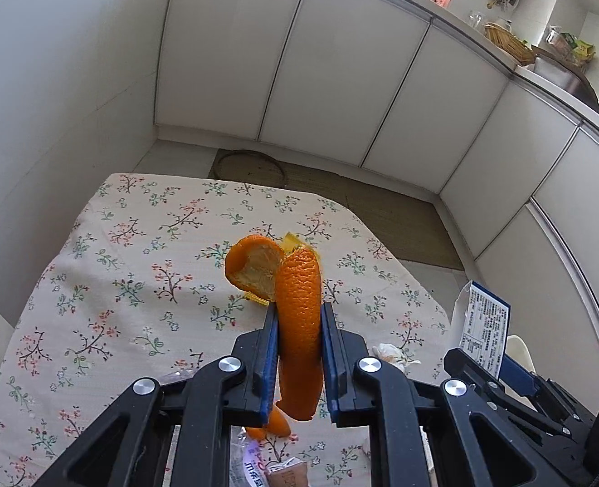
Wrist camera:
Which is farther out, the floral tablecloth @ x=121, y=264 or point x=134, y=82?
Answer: The more distant is point x=134, y=82.
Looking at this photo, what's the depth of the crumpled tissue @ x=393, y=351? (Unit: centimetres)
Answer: Roughly 31.3 cm.
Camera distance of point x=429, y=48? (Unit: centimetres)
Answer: It's 67.0 cm away.
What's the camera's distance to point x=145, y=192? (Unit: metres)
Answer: It's about 0.386 m away.
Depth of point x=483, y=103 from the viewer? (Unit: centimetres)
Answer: It's roughly 78.9 cm from the lens.
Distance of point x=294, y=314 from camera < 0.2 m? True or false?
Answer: true
